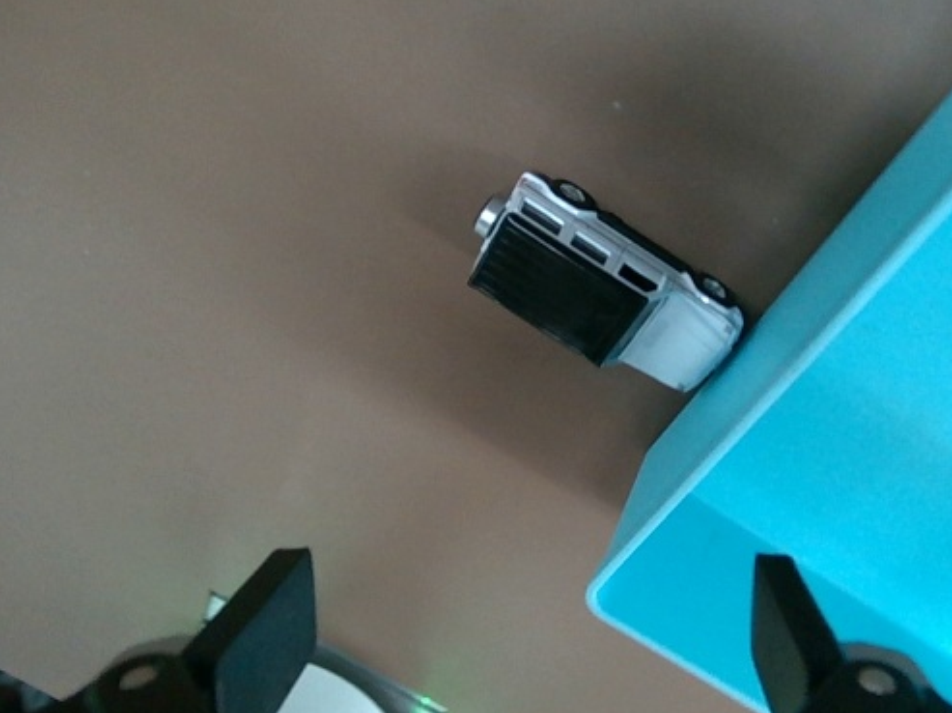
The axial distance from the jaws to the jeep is 157 mm.
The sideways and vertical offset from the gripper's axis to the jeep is 20 mm right and 49 mm up.
